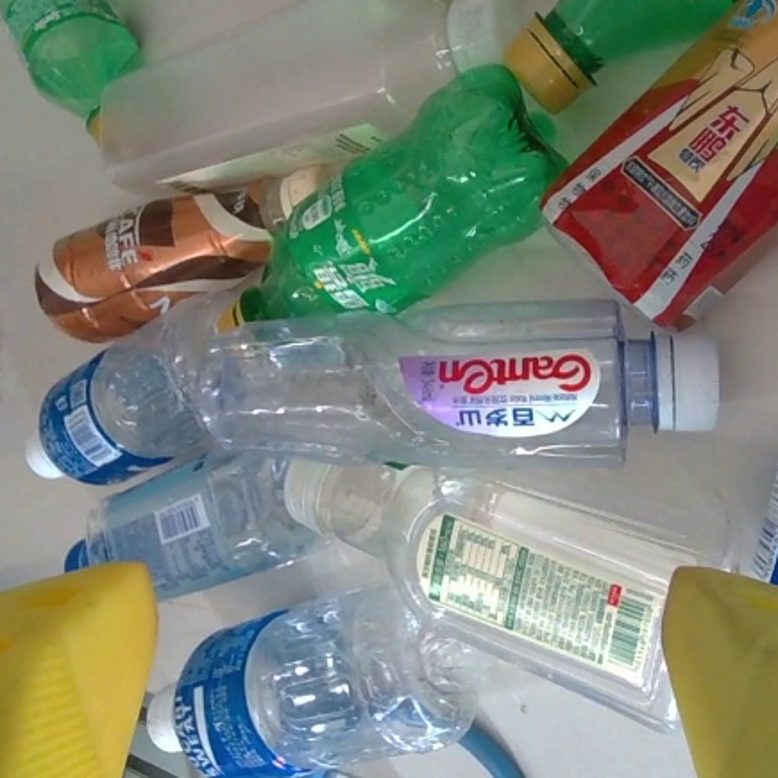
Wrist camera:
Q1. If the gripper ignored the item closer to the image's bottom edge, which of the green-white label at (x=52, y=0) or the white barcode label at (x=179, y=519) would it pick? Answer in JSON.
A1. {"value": "the green-white label"}

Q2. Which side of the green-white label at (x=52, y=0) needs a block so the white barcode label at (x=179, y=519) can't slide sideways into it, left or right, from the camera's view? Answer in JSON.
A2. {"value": "right"}

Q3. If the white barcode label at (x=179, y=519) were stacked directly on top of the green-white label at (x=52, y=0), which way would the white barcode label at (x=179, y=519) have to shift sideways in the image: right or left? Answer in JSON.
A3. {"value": "left"}

